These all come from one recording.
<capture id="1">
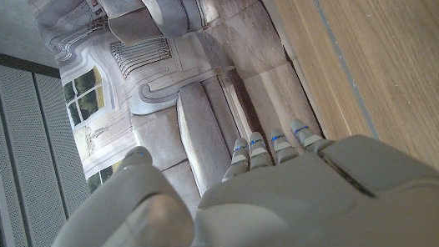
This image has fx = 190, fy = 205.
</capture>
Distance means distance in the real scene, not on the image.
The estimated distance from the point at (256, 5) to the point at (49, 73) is 168 cm.
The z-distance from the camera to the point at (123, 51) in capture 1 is 64 cm.
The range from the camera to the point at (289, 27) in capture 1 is 53 cm.
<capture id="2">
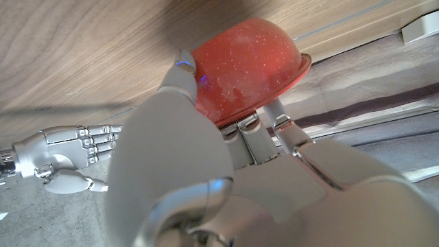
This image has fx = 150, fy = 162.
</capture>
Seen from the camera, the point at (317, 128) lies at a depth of 50 cm.
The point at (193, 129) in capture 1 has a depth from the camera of 56 cm.
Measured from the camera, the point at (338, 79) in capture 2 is 50 cm away.
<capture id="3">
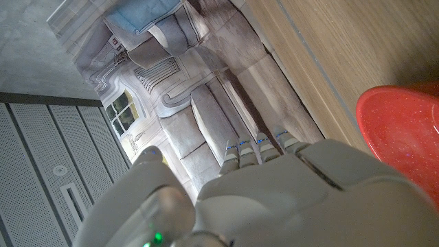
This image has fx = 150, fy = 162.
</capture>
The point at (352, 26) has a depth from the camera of 22 cm.
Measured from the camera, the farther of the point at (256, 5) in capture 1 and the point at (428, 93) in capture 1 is the point at (256, 5) in capture 1.
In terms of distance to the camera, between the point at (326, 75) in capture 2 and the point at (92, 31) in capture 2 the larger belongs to the point at (326, 75) in capture 2.
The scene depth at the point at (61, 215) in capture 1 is 118 cm.
